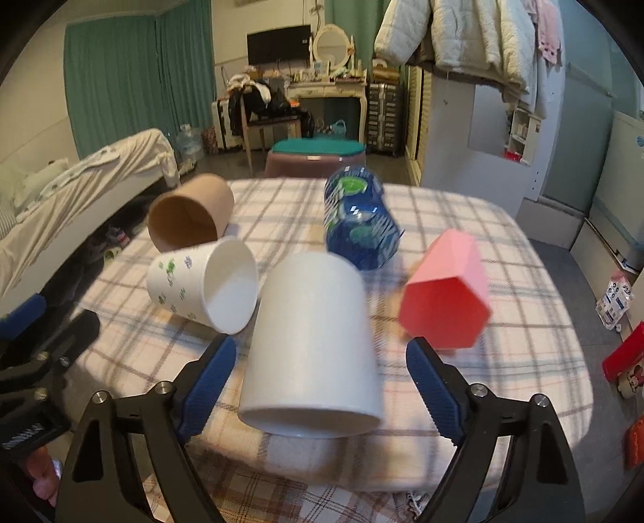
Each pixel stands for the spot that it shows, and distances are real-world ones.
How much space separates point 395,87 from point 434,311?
7.440 feet

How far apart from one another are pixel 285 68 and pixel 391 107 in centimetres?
126.3

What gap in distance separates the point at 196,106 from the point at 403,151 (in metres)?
2.733

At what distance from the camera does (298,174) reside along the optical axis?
71.2 centimetres

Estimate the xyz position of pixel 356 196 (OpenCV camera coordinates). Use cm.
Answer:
(3.1, -6.7, 21.7)

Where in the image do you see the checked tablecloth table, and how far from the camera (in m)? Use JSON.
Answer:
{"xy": [502, 362], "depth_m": 0.149}

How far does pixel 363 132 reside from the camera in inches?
79.36

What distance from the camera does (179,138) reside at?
2.204 metres

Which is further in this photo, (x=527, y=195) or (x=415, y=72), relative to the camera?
(x=415, y=72)

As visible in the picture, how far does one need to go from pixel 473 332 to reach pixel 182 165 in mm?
2760

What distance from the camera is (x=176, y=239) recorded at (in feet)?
0.859

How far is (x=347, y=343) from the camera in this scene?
97 millimetres

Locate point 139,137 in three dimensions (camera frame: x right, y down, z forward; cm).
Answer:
(-118.3, -85.8, 110.8)

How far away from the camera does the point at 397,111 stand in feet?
5.866

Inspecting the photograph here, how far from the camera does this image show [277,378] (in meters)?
0.082

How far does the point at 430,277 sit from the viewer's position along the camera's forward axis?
14.4 cm

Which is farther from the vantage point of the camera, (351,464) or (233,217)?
(233,217)

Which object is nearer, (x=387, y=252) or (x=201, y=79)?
(x=387, y=252)
